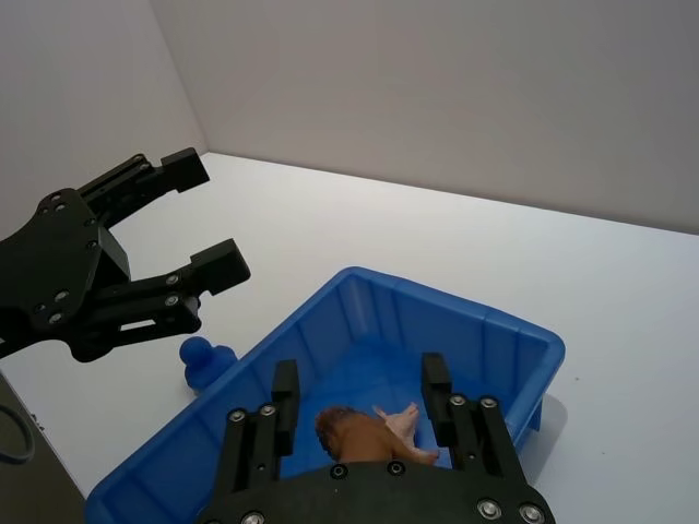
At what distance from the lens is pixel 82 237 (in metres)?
0.183

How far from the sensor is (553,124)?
44.2 cm

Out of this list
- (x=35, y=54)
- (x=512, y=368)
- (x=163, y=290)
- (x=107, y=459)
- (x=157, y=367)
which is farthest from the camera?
(x=35, y=54)

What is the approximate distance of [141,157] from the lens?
21.0cm

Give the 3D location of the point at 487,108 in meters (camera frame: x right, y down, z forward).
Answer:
(0.156, -0.171, 0.474)

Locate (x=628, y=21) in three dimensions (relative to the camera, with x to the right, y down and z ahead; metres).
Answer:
(0.236, -0.203, 0.358)

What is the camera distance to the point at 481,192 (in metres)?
0.541

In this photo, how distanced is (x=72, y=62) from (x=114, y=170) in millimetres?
591

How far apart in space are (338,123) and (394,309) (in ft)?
1.222

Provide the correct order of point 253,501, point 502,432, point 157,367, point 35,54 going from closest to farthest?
point 253,501, point 502,432, point 157,367, point 35,54

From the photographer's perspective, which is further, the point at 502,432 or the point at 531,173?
the point at 531,173

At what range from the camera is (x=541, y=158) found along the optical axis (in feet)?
1.540

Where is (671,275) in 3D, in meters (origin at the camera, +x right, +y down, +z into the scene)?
(0.286, 0.012, 0.376)

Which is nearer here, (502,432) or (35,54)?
(502,432)

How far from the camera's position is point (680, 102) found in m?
0.366

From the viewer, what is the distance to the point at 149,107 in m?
0.755

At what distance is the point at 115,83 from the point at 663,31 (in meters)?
0.739

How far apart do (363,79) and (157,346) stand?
0.404 meters

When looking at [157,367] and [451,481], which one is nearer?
[451,481]

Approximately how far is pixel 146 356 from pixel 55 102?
1.530ft

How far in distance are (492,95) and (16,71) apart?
64.2 cm

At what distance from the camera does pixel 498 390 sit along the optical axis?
31.4 cm

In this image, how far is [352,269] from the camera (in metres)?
0.355
